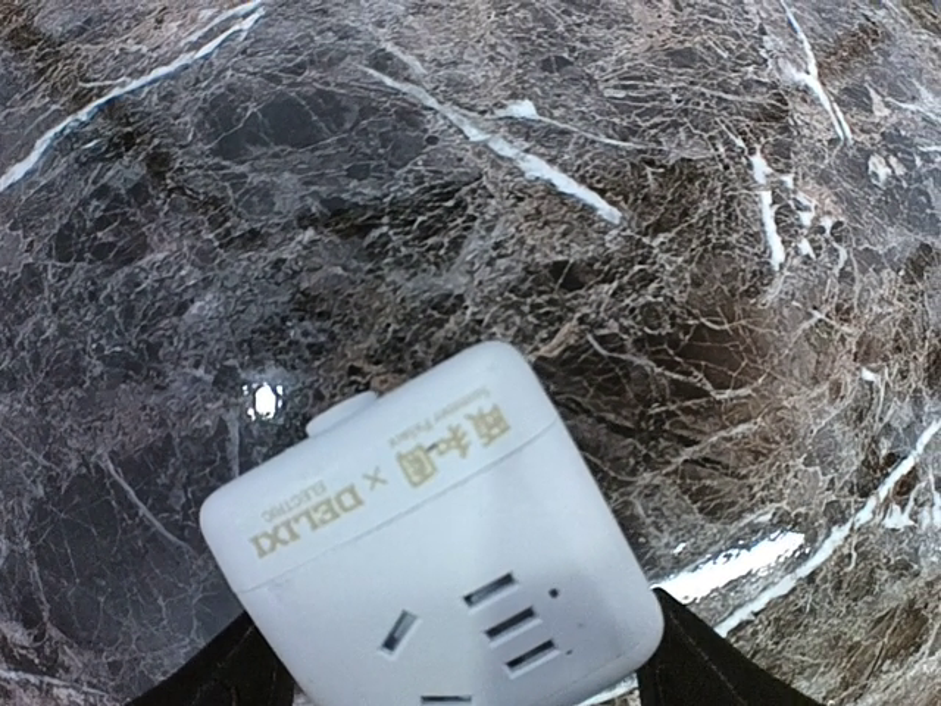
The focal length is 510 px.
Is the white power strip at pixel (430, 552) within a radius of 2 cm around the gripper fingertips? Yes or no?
No
